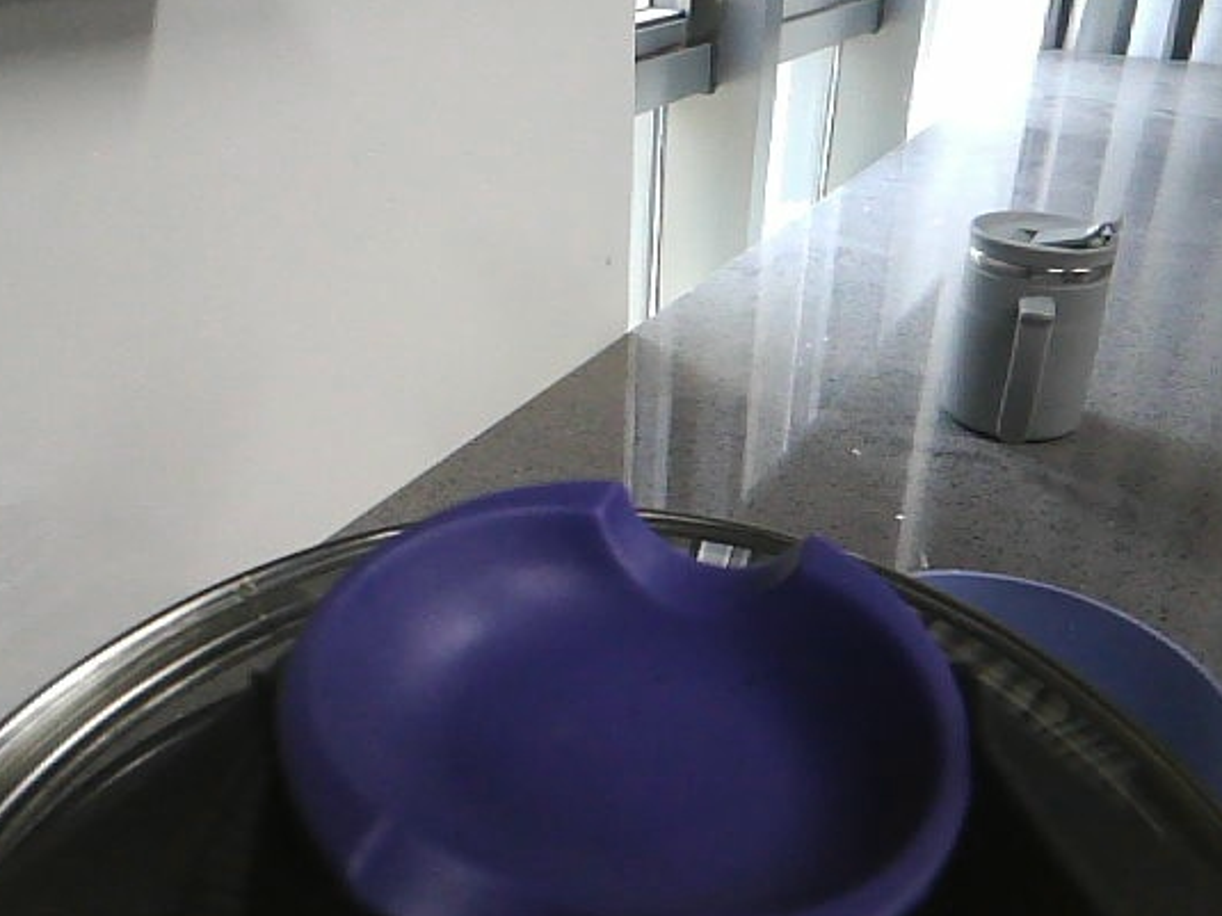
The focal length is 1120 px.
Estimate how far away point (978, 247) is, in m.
0.672
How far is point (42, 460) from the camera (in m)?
0.405
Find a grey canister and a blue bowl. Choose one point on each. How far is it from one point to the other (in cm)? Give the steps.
Grey canister: at (1038, 270), depth ≈ 64.5 cm
Blue bowl: at (606, 761), depth ≈ 10.4 cm
Offset across the image ≈ 26.1 cm
Depth offset = 64.5 - 10.4 = 54.1 cm
Distance = √(offset across the image² + depth offset²) = √(26.1² + 54.1²) = 60.1 cm
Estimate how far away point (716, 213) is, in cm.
160.4
